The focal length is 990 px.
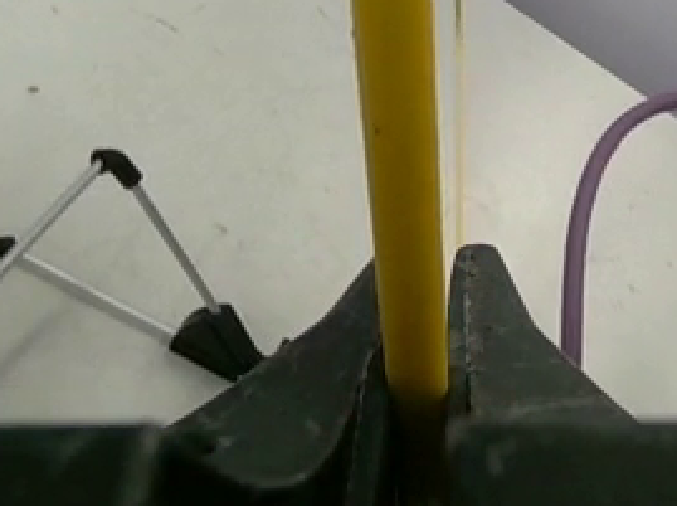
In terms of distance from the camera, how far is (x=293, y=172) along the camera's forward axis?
632 millimetres

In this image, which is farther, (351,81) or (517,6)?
(517,6)

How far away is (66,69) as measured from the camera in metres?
0.62

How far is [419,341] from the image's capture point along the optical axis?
93 mm

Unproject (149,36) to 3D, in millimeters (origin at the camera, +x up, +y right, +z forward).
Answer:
(143, -122, 661)

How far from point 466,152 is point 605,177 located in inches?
4.83

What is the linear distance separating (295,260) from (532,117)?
271 millimetres

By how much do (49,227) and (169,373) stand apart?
0.10 metres

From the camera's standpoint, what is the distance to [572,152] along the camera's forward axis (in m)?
0.75

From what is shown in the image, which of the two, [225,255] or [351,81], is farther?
[351,81]

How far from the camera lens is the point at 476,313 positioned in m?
0.11

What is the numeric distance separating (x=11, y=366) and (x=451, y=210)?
0.29 metres

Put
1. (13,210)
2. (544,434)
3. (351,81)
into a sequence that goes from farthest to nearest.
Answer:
(351,81), (13,210), (544,434)

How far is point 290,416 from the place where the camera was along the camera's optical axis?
8.5 centimetres

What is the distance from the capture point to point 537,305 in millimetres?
637

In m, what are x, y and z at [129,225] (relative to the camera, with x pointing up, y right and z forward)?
(0.017, -0.112, 0.564)

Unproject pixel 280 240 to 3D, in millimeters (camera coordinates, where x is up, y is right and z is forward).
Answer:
(8, -32, 595)

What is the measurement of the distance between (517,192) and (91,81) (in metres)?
0.29

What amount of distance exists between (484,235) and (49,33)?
0.30 meters

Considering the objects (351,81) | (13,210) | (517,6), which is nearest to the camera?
(13,210)

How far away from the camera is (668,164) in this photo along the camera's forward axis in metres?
0.79

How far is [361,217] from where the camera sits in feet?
2.07
